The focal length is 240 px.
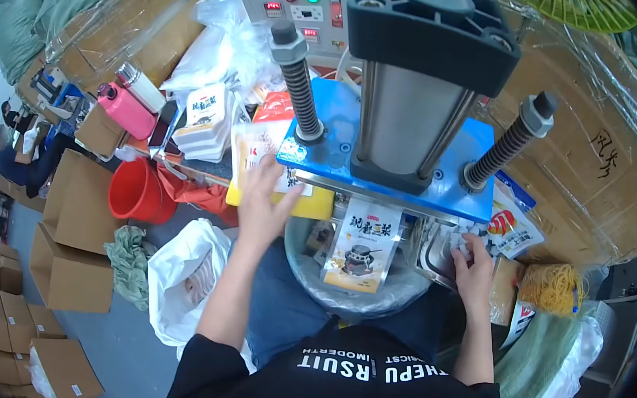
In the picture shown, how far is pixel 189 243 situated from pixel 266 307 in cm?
43.2

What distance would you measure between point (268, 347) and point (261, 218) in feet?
0.943

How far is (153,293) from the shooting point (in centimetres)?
62.1

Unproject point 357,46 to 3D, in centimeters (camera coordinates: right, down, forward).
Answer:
(1.9, -6.8, 9.2)

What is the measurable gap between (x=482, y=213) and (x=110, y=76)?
2.930 feet

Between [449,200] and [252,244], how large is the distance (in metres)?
0.247

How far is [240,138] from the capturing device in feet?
1.478

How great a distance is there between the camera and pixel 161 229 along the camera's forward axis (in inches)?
48.51

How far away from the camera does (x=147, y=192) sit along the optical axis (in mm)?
994

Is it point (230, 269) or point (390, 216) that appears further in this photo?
point (390, 216)

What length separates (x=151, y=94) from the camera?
1.808 ft

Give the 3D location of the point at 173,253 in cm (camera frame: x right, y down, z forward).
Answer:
(-50.2, 19.8, 72.4)

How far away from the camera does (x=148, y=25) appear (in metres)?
0.431

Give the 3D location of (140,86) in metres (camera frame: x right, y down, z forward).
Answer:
(-0.511, -0.317, 0.504)

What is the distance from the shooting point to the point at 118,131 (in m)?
0.575

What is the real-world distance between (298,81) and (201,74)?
572mm

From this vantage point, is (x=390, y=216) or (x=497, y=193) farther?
(x=390, y=216)

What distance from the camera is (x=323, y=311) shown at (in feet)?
1.683

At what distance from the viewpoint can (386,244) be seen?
38.5cm

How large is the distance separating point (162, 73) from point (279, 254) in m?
0.720
